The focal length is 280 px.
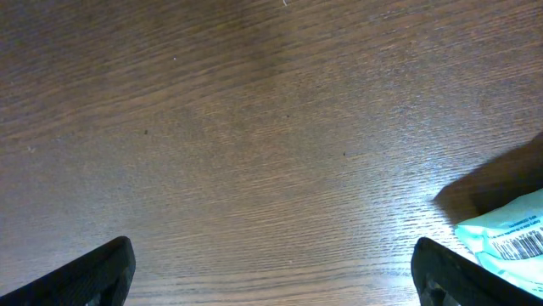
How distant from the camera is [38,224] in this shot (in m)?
0.240

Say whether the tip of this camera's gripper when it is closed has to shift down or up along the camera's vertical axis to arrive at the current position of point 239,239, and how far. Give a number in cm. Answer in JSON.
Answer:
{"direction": "down", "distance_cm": 3.3}

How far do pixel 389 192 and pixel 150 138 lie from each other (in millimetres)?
173

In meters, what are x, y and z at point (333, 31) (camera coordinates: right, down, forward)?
(0.038, -0.072, 0.164)

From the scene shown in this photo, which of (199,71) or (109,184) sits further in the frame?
(109,184)

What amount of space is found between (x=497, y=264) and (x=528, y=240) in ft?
0.075

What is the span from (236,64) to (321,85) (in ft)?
0.184

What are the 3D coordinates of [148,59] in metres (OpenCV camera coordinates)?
(-0.081, -0.062, 0.184)

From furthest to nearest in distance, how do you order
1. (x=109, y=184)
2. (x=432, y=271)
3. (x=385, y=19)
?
(x=109, y=184) → (x=385, y=19) → (x=432, y=271)

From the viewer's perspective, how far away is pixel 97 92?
0.196 meters

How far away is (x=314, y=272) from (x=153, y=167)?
147mm

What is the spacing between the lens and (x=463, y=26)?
15.4 cm

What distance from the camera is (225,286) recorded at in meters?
0.229

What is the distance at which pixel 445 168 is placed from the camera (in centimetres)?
17.7

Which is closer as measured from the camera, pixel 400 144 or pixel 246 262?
pixel 400 144

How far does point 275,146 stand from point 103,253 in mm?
126

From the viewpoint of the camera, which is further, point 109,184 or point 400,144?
point 109,184

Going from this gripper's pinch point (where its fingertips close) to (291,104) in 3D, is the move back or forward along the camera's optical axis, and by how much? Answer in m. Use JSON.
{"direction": "forward", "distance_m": 0.085}

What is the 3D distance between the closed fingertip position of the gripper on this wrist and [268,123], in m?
0.105

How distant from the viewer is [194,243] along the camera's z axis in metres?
0.221

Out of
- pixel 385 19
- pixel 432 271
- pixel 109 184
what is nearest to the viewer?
pixel 432 271

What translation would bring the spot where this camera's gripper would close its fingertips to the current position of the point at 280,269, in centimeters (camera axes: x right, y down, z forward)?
(0.9, 5.8, 12.2)

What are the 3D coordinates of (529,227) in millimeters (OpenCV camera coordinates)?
(144, 41, 151)

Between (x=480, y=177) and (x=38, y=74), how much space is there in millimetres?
314

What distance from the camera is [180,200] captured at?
21.2cm

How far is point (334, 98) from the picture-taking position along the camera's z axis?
17.5 centimetres

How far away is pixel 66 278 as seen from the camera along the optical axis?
0.218 ft
